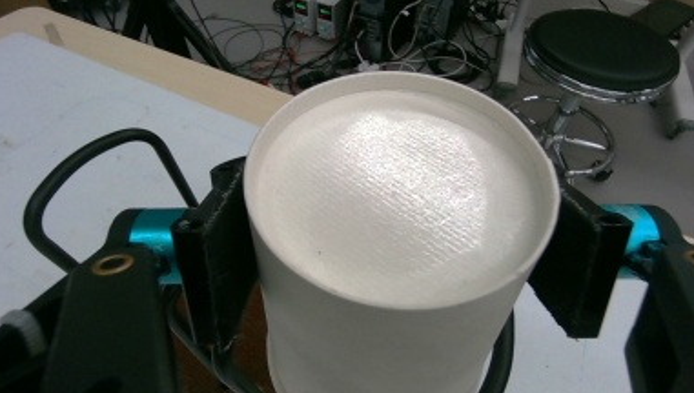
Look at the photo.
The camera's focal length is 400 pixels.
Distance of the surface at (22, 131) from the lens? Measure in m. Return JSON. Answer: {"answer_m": 0.371}
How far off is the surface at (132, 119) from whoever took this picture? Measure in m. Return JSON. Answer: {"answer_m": 0.384}
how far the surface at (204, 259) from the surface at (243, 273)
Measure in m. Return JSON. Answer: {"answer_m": 0.015}
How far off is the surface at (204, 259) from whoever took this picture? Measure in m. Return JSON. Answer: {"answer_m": 0.077}
